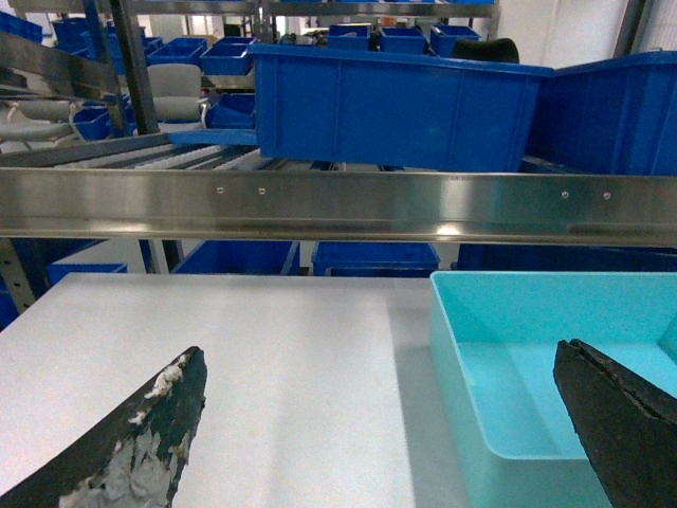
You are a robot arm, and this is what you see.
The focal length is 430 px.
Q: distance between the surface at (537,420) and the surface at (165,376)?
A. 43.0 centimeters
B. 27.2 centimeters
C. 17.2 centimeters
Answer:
A
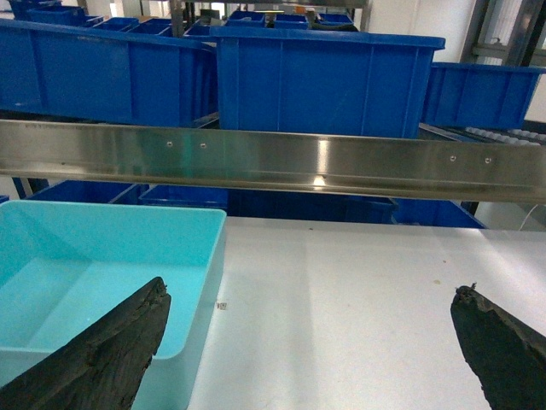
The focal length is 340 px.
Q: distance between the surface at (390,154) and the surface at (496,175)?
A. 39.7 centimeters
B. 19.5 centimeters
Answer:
B
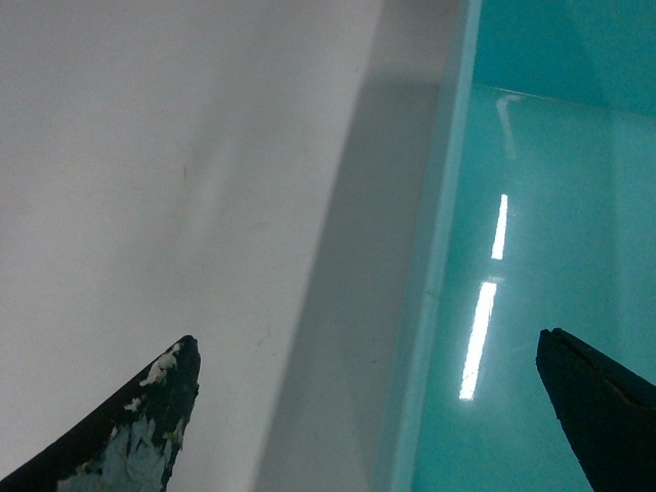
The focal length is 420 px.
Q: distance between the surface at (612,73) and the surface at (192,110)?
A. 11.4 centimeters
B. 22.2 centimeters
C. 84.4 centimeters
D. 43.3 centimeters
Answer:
B
